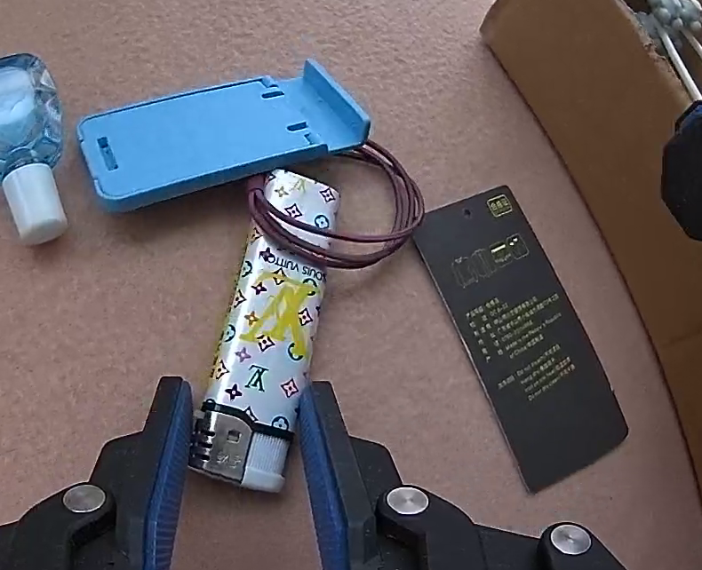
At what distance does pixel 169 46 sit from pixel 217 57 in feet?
0.05

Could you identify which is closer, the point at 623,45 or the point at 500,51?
the point at 623,45

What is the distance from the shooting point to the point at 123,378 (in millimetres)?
120

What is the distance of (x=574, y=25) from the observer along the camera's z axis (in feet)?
0.56

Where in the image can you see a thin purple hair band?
[376, 214]

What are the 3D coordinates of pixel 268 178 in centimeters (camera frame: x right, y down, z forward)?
(-2.2, -2.9, 14.4)

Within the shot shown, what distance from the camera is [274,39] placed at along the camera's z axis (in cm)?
17.2

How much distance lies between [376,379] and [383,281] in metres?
0.03

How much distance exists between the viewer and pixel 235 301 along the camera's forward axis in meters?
0.13

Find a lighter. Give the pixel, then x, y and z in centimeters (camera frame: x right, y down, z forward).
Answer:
(274, 320), at (-1.8, 0.9, 13.1)

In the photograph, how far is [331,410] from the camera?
112 millimetres

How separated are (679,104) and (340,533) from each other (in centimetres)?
15.7

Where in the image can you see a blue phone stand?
(216, 143)

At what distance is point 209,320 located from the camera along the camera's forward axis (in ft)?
0.44

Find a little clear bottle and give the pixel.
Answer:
(11, 134)

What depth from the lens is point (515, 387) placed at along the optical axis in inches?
6.31

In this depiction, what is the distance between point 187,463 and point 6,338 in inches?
2.13

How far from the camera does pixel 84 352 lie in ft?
0.39

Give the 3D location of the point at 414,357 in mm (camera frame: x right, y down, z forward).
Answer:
(18, 20, 151)

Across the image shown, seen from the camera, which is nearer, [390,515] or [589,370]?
[390,515]

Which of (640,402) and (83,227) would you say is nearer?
(83,227)
